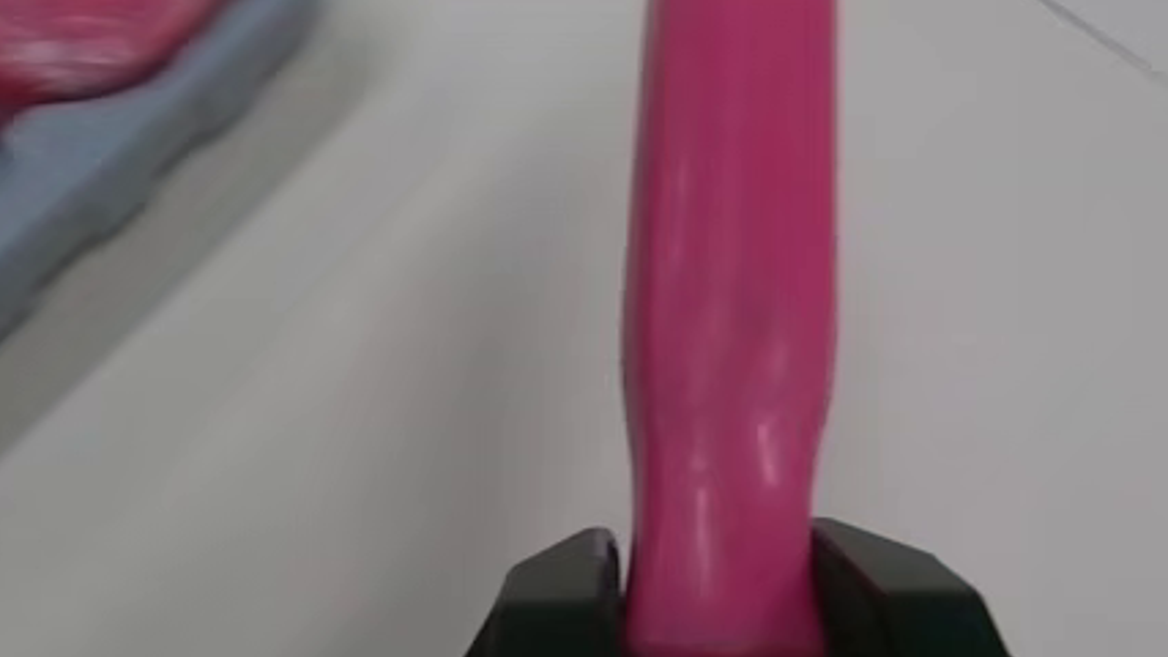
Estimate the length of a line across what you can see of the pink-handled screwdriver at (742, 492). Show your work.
True span ≈ 1.6 cm
Endpoints: (635, 492), (811, 492)
Apparent span = 811 − 635 = 176 px
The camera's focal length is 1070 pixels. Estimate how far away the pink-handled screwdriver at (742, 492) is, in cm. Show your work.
Depth = focal length × true span / apparent span = 1070 × 1.6 / 176 = 9.7 cm
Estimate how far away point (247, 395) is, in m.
0.169
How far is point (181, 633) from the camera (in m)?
0.154
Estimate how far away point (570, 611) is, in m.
0.079
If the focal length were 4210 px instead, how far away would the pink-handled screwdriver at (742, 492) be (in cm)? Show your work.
Depth = focal length × true span / apparent span = 4210 × 1.6 / 176 = 38.3 cm
